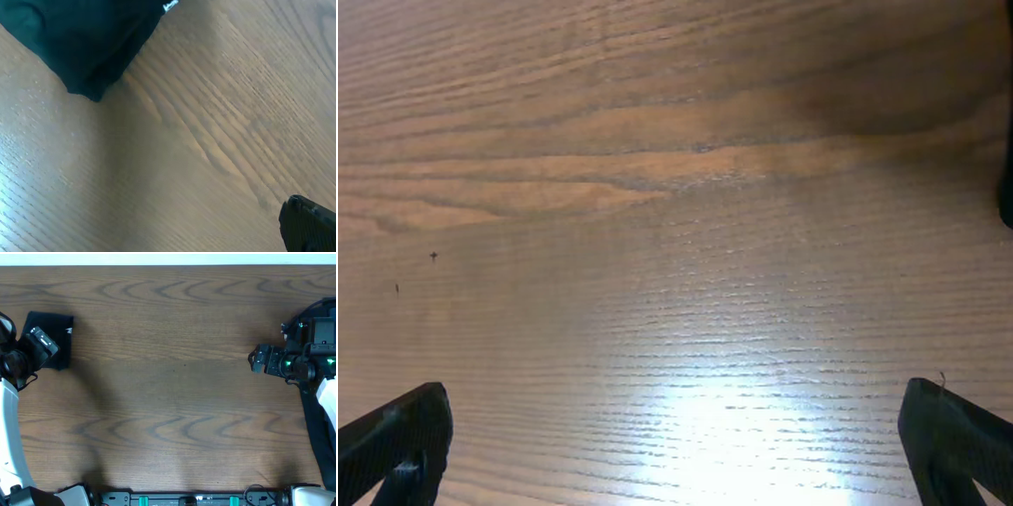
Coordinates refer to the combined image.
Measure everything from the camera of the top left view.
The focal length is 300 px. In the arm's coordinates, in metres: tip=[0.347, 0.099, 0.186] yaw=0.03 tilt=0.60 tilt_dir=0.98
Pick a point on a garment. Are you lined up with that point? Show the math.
Garment: pixel (73, 2)
Spot straight below the gripper: (58, 145)
Offset right in the image ≈ 0.005 m
Offset up in the image ≈ 0.124 m
Image right, in the arm's axes = (cos(yaw), sin(yaw)) = (cos(0.03), sin(0.03)) = (1.000, 0.030)
Image up, in the arm's axes = (-sin(yaw), cos(yaw)) = (-0.030, 1.000)
Move = offset right * image right + offset up * image up = 0.005 * (1.000, 0.030) + 0.124 * (-0.030, 1.000) = (0.001, 0.124) m
New position = tip + move = (0.347, 0.099) + (0.001, 0.124) = (0.348, 0.223) m
Distance to move = sqrt(0.001^2 + 0.124^2) = 0.124 m
Lined up (within 0.02 m)? 0.124 >= 0.02, so no
